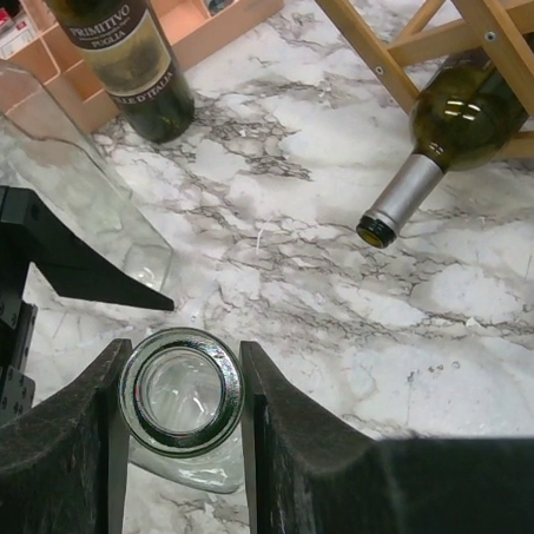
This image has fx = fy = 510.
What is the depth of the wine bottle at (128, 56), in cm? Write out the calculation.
Real size ≈ 6.7 cm
Edge pixels: (99, 77), (163, 33)
Size in pixels = √((163 − 99)² + (77 − 33)²) = 78 px
Depth = focal length × real size ÷ size in pixels = 510 × 6.7 ÷ 78 = 43.8 cm
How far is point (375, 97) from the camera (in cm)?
49.5
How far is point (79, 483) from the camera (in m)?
0.083
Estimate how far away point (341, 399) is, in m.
0.419
